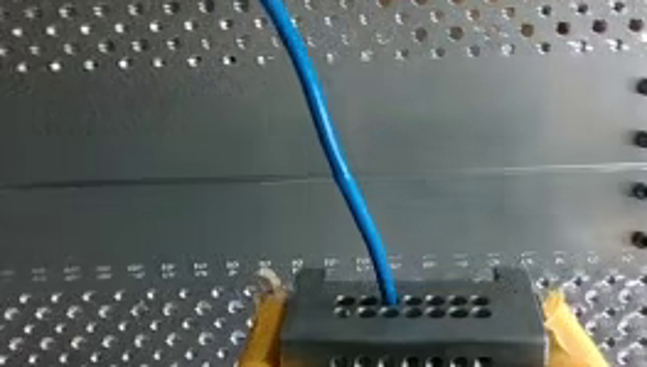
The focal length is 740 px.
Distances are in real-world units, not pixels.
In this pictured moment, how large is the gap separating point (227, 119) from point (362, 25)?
0.316 feet

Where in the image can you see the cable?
(303, 84)

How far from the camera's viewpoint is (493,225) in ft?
1.427

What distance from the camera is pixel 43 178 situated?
0.467m

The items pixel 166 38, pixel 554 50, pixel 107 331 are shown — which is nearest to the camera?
pixel 554 50

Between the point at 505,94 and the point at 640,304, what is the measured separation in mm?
152

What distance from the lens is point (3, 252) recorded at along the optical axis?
1.568 ft

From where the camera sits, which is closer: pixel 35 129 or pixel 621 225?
pixel 621 225

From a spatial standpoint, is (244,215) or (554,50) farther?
(244,215)

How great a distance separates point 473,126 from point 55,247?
265 millimetres

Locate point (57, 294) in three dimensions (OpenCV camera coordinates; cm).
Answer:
(-16.4, 6.9, 47.9)

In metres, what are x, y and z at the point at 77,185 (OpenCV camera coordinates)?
(-0.147, 0.002, 0.466)

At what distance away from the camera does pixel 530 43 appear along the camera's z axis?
0.414m

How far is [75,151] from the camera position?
461mm

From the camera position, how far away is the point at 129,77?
1.470ft

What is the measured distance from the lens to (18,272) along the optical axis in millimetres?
479

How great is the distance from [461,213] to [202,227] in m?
0.157

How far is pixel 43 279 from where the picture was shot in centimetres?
47.8
